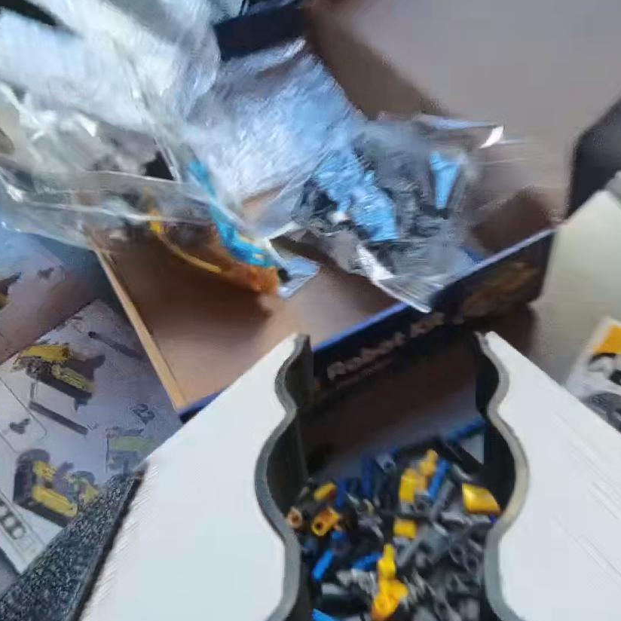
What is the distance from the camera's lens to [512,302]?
0.36m

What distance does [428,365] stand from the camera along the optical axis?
358 mm

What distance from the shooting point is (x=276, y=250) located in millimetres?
428

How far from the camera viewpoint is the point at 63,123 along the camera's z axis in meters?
0.40

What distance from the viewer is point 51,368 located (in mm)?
383

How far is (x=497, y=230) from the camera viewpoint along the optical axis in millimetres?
392

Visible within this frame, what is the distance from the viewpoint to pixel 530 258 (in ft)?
1.10

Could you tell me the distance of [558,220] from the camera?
0.34 metres
